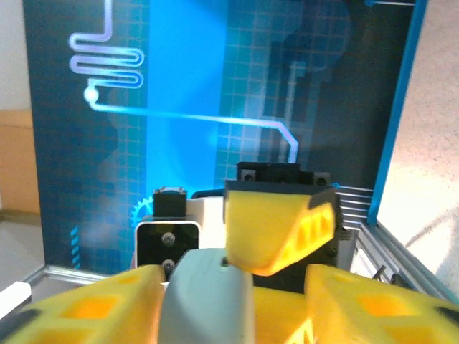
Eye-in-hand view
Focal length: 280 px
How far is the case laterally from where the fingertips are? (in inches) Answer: Just about 0.3 inches left.
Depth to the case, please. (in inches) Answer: Its depth is about 3.2 inches.
